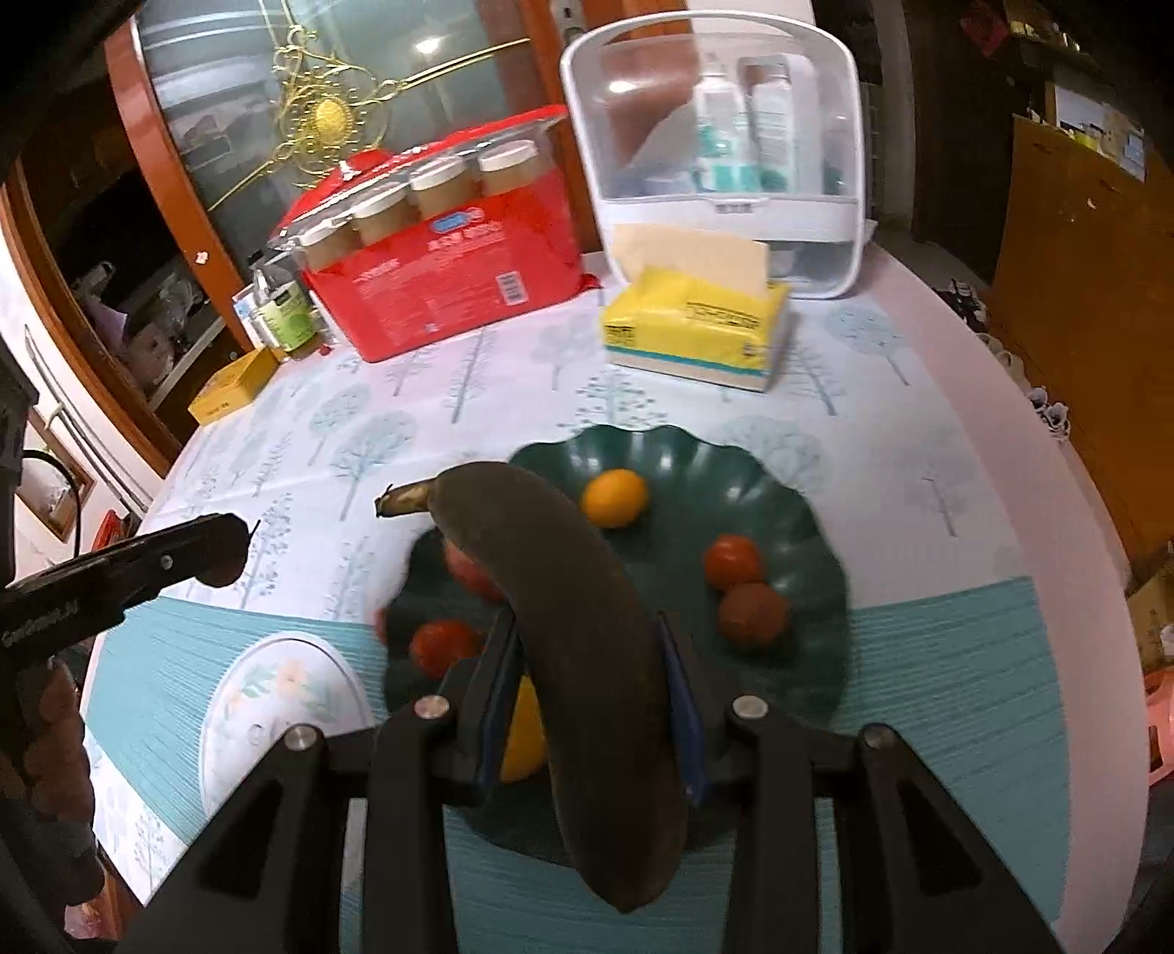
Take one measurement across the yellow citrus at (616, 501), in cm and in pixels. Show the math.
Actual size ≈ 3.1 cm
Endpoints: (598, 475), (631, 522)
Size in pixels = √((631 - 598)² + (522 - 475)²) = 57 px
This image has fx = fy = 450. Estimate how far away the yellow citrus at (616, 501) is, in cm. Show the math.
Depth = focal length × actual size / size in pixels = 450 × 3.1 / 57 = 24.5 cm
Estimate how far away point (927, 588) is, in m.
0.193
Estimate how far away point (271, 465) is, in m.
0.411
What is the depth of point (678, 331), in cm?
30.0
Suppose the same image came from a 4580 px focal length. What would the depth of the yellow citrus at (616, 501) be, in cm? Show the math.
Depth = focal length × actual size / size in pixels = 4580 × 3.1 / 57 = 249.1 cm
